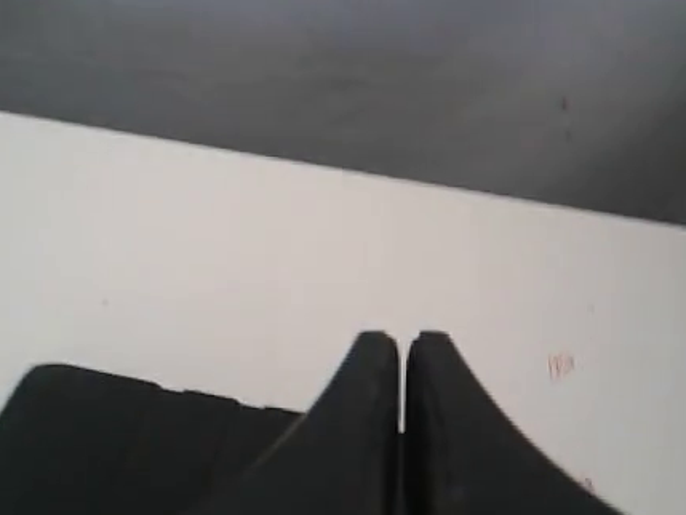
**Which is farther from the spot the photo was taken from, the surface at x=2, y=509 or the surface at x=101, y=271?**
The surface at x=101, y=271

**Note to self: check how much farther the surface at x=542, y=151 is from the camera than the surface at x=19, y=439.**
523 millimeters

**So how far away from us is the surface at x=635, y=200 in this picture?**
936 millimeters

**Please verify whether the lens is less than 680 millimeters from the surface at x=683, y=365. Answer yes or no.**
Yes

**Distance between the surface at x=542, y=151 and the surface at x=635, y=200 please**
141 millimeters

**how far away is the surface at x=528, y=480 from the camera in this shot**
76 millimeters

